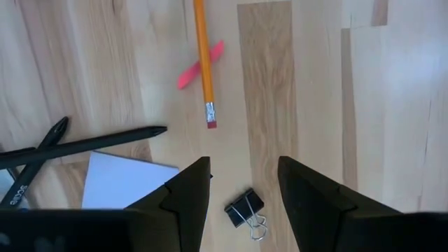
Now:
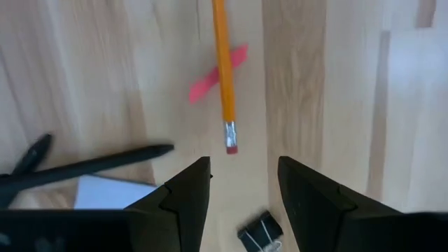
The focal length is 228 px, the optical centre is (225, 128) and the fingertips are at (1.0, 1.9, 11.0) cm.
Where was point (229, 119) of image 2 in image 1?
[209, 100]
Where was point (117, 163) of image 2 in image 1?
[121, 141]
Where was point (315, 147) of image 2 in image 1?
[291, 129]
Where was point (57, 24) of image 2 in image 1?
[76, 31]
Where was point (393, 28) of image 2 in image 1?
[352, 26]
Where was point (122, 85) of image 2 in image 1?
[125, 78]
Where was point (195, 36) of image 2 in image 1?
[182, 37]
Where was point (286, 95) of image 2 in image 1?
[262, 84]
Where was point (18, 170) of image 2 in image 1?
[43, 144]
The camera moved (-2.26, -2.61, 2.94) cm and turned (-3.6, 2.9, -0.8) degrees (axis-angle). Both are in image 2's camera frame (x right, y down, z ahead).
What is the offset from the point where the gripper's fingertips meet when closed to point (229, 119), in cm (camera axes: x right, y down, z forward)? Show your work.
Match in image 1: (209, 100)
Lens distortion: small
Corrected for the turn = (209, 100) rotated by (3.6, -2.9, 0.8) degrees = (198, 85)
Disparity in y = 85 − 119 = -34 px
Pixels from centre = 85 − 128 = -43 px
Depth = (focal length × move down − pixels from centre × move ahead) / disparity = (228 × (-2.61) − (-43) × 2.94) / (-34) = (-595.08 − (-126.42)) / (-34) = -468.66 / (-34) = 13.8 cm
Right of the camera = (x − centre x) × depth / focal length = (229 − 225) × 13.8 / 228 = 0.2 cm
Down from the camera = (y − centre y) × depth / focal length = (119 − 128) × 13.8 / 228 = -0.5 cm
Offset = (right, down, depth) − fingertips = (0.2, -0.5, 13.8) − (1.0, 1.9, 11.0) = (-0.8, -2.4, 2.8) cm
Would the fingertips close on that exact spot? no
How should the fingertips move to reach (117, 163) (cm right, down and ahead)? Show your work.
Match in image 1: (121, 141)
Lens distortion: small
Corrected for the turn = (121, 141) rotated by (3.6, -2.9, 0.8) degrees = (107, 125)
Disparity in y = 125 − 163 = -38 px
Pixels from centre = 125 − 128 = -3 px
Depth = (focal length × move down − pixels from centre × move ahead) / disparity = (228 × (-2.61) − (-3) × 2.94) / (-38) = (-595.08 − (-8.82)) / (-38) = -586.26 / (-38) = 15.4 cm
Right of the camera = (x − centre x) × depth / focal length = (117 − 225) × 15.4 / 228 = -7.3 cm
Down from the camera = (y − centre y) × depth / focal length = (163 − 128) × 15.4 / 228 = 2.4 cm
Offset = (right, down, depth) − fingertips = (-7.3, 2.4, 15.4) − (1.0, 1.9, 11.0) = (-8.3, 0.5, 4.4) cm
Would the fingertips close on that exact spot? no
